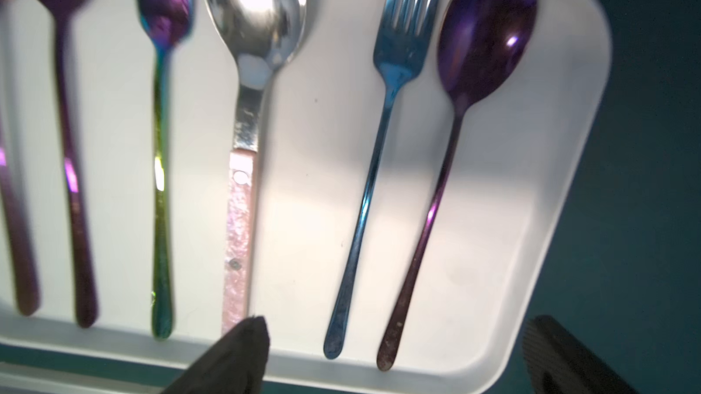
The gap from the gripper tips to the tray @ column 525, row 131 is around 11.5 centimeters.
Counting only the direction the gripper points, the fork @ column 406, row 24 is ahead of the jaw tips by 8.8 centimeters.
The off-center distance of the fork @ column 406, row 24 from the gripper centerline is 0.2 centimeters right.
The gap from the gripper tips to the spoon @ column 491, row 15 is around 12.5 centimeters.
To line the gripper up with the fork @ column 406, row 24 in its own frame, it must move 8.6 centimeters up.
